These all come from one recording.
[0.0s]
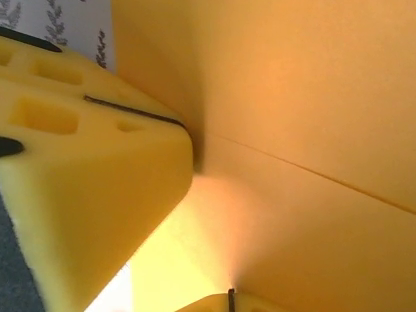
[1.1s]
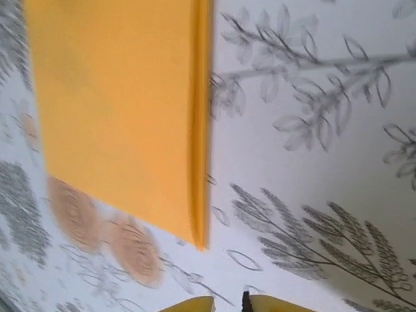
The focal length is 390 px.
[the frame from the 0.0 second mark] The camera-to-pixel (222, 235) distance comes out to 8.9 centimetres.
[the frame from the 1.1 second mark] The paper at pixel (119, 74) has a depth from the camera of 12.9 centimetres.
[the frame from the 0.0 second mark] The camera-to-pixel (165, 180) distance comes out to 7.7 centimetres.
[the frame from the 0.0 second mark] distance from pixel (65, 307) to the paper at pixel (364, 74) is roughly 6.1 centimetres
